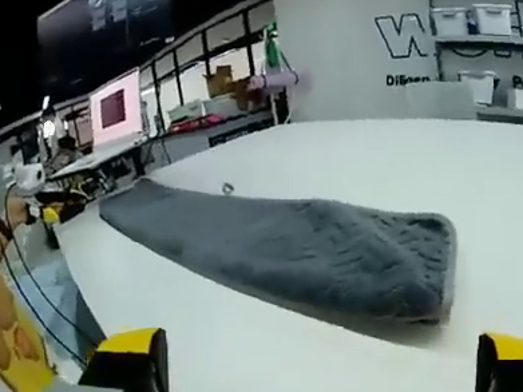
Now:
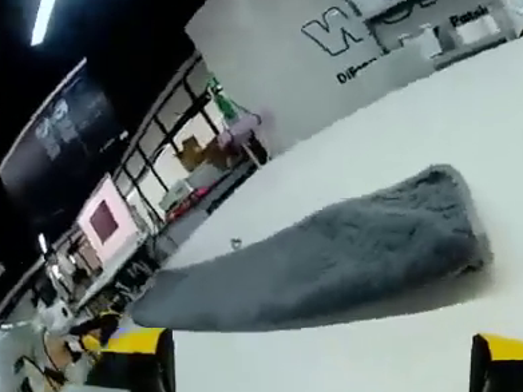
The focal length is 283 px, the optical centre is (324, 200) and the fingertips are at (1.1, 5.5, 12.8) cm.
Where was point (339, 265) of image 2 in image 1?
[314, 260]
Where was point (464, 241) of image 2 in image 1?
[432, 298]
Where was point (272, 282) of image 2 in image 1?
[247, 244]
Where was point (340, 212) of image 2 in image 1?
[336, 211]
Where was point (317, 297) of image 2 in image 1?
[284, 279]
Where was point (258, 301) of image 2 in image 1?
[228, 256]
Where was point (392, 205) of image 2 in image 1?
[383, 229]
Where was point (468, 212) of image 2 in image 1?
[447, 274]
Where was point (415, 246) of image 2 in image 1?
[389, 280]
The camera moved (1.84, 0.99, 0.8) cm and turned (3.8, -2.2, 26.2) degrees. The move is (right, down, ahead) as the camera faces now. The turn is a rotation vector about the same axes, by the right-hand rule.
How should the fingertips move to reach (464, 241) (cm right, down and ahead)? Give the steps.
Same point in image 1: (432, 298)
Lens distortion: too large to triangulate
Depth by eye ~ 15.6 cm
Right of the camera ~ 8.5 cm
Down from the camera ~ 2.5 cm
Offset = (right, down, depth) - fingertips = (8.5, 2.5, 15.6) - (1.1, 5.5, 12.8) = (7.4, -3.0, 2.8) cm
Between the fingers? no
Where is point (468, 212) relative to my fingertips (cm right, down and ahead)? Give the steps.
Same point in image 1: (447, 274)
Lens distortion: too large to triangulate
Depth by eye ~ 18.0 cm
Right of the camera ~ 10.1 cm
Down from the camera ~ 0.9 cm
Offset = (right, down, depth) - fingertips = (10.1, 0.9, 18.0) - (1.1, 5.5, 12.8) = (9.0, -4.6, 5.2) cm
Between the fingers? no
